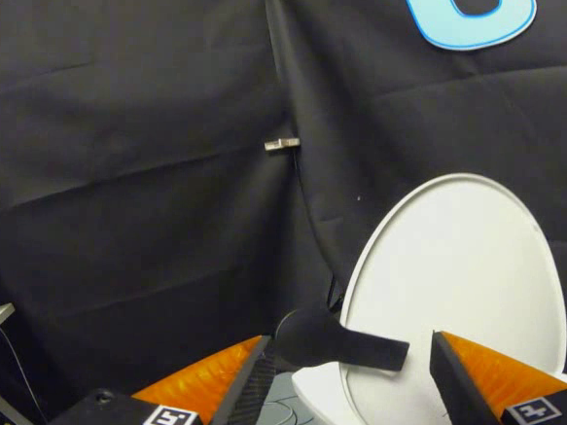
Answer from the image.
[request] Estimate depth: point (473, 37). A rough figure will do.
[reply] Roughly 456 mm from the viewpoint.
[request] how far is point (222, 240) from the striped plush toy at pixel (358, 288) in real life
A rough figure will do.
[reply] I don't see any striped plush toy in this image.
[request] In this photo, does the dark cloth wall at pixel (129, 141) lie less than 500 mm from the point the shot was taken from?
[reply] no
